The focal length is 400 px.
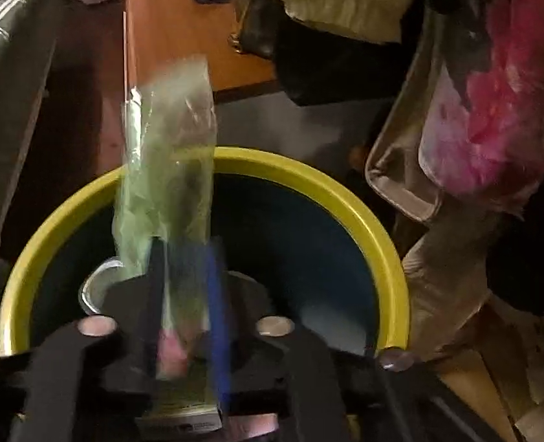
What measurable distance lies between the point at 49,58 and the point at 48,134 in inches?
14.14

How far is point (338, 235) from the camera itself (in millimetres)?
267

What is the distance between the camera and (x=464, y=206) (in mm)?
311

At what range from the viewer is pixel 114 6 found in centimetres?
235.0

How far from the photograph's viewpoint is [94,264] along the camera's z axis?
0.895 feet

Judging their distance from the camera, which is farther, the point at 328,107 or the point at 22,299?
the point at 328,107

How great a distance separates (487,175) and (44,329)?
0.29 meters

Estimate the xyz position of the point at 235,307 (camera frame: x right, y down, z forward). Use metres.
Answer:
(-0.008, 0.020, 0.091)

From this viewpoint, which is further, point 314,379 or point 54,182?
point 54,182

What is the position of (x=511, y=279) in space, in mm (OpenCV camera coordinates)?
(215, 60, 304)

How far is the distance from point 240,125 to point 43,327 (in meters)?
0.45

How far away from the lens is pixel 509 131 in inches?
7.26

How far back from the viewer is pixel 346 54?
358 mm

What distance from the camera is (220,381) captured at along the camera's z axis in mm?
72

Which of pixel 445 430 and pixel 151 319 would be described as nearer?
pixel 445 430

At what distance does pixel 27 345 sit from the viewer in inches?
7.55

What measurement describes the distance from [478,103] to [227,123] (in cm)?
43.5

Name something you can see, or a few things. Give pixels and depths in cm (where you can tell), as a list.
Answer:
- clear greenish plastic wrapper (171, 169)
- wooden desk (168, 14): 75.3 cm
- yellow-rimmed trash bin (356, 208): 24.8 cm
